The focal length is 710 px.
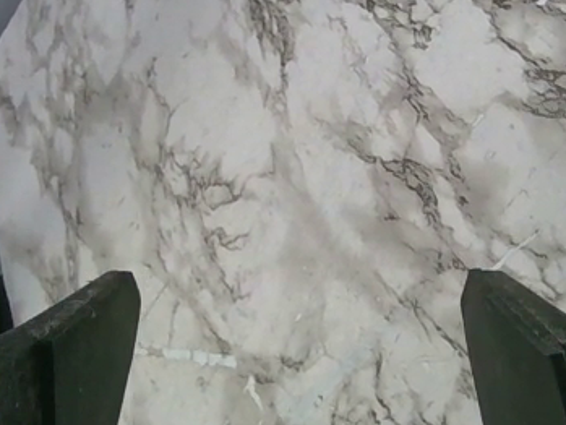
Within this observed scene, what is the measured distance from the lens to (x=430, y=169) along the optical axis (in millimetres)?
299

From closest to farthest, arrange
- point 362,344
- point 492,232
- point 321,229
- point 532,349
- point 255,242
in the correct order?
point 532,349, point 492,232, point 362,344, point 321,229, point 255,242

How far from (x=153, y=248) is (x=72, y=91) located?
188mm

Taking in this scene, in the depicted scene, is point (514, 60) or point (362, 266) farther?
point (362, 266)

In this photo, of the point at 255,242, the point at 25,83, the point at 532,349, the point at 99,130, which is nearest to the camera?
the point at 532,349

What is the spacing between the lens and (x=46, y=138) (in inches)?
22.26

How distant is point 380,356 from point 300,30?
7.18 inches

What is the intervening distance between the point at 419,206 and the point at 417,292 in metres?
0.037

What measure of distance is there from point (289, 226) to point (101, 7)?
0.968 feet

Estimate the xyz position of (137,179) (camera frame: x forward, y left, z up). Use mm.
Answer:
(459, 93, 22)

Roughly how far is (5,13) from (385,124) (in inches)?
21.04

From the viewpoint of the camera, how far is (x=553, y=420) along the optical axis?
9.2 centimetres

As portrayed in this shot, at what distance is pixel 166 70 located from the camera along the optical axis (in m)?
0.465

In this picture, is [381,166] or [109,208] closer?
[381,166]

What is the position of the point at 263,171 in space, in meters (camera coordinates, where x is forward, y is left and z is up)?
(0.376, 0.010, 0.022)

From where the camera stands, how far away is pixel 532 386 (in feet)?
0.331

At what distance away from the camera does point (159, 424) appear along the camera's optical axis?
1.282 feet

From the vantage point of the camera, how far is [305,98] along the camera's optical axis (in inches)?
14.36

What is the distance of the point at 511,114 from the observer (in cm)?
27.7

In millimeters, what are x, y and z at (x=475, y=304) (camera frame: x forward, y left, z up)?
(139, -39, -18)

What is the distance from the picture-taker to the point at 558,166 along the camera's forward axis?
258mm

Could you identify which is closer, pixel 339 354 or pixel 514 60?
pixel 514 60

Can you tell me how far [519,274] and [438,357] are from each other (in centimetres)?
4.7
